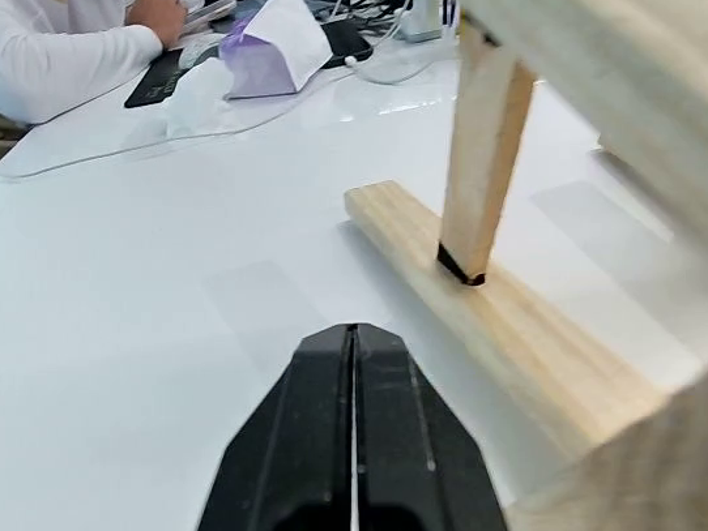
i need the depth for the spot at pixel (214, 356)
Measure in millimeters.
213
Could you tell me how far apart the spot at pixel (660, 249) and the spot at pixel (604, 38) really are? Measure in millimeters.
173
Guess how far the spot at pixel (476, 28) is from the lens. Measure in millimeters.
139
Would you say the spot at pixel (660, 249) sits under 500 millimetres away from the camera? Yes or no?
yes
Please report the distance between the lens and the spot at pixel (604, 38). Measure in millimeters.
99
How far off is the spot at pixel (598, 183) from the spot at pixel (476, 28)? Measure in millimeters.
190
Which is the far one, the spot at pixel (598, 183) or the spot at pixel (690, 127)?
spot at pixel (598, 183)
